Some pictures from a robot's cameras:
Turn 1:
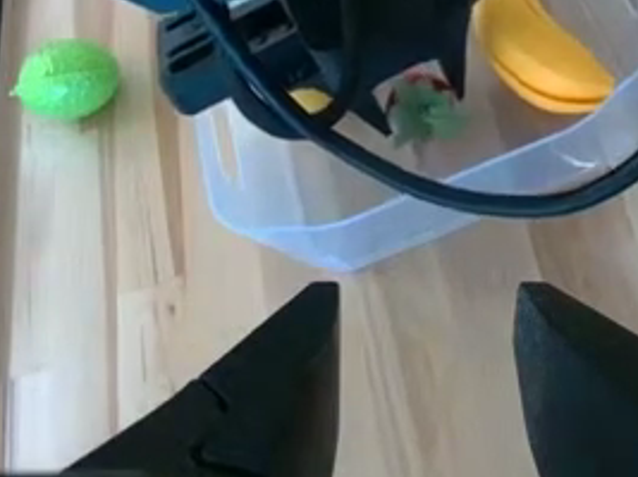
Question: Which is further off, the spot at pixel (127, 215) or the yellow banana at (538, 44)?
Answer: The spot at pixel (127, 215)

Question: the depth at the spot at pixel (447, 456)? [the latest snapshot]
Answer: 0.321 m

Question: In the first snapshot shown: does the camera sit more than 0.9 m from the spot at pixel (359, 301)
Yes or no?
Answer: No

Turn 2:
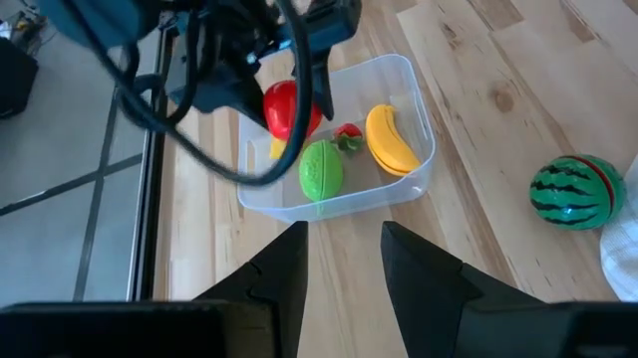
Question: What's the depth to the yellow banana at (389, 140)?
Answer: 0.338 m

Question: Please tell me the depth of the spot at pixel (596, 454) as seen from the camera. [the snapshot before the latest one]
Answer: 0.079 m

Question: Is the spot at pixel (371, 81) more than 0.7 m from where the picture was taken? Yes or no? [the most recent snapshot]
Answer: No

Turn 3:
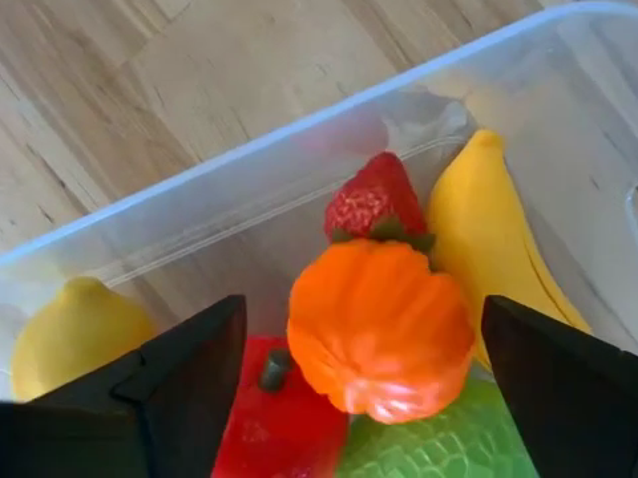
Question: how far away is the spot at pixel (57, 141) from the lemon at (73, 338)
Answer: 0.073 m

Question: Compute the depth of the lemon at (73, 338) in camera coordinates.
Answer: 0.129 m

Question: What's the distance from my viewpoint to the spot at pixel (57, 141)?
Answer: 0.156 m

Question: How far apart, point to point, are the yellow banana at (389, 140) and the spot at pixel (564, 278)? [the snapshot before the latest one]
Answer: 0.196 m

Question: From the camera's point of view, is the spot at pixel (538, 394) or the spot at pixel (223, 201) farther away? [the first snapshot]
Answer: The spot at pixel (223, 201)

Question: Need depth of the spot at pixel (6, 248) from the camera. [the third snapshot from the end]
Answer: 0.467 m

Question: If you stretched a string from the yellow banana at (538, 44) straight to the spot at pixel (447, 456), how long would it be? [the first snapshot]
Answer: 0.183 m

